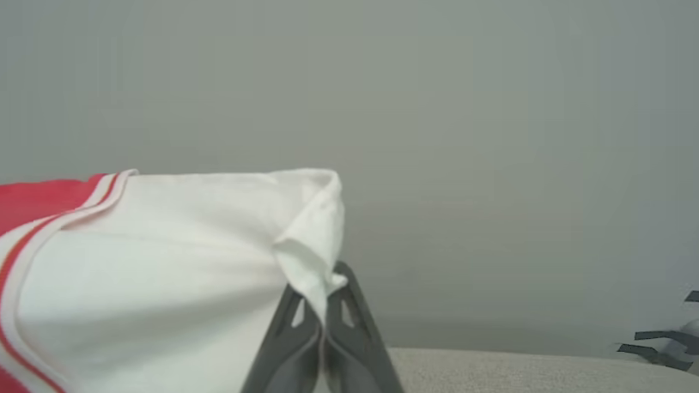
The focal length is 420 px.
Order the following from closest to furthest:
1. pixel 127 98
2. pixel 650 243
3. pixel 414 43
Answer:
pixel 414 43
pixel 127 98
pixel 650 243

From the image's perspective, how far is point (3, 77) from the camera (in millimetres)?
427

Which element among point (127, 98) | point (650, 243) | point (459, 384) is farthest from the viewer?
point (650, 243)

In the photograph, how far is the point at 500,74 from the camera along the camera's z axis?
40.6 centimetres

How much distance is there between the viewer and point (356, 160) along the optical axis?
470 millimetres

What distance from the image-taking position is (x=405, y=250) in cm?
54.6

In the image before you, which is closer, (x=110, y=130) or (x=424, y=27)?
(x=424, y=27)

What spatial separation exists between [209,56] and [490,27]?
255 mm

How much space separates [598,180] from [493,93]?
16.1 centimetres

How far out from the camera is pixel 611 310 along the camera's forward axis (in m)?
0.594

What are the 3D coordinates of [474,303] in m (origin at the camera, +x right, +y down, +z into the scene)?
(0.174, 0.151, 0.598)

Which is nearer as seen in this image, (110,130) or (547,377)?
(547,377)

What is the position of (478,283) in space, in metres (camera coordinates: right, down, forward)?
(0.172, 0.118, 0.575)

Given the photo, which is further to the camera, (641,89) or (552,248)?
(552,248)

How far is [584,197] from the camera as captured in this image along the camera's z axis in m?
0.484

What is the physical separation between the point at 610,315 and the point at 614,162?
26.1cm

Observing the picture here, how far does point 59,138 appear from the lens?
47.4 centimetres

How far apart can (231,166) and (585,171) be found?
1.252 feet

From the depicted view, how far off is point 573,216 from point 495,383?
236mm

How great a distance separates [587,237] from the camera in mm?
519

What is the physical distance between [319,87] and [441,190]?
17.9 centimetres

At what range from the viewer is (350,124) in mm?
443

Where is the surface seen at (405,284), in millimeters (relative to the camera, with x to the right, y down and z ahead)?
(77, 122, 583)
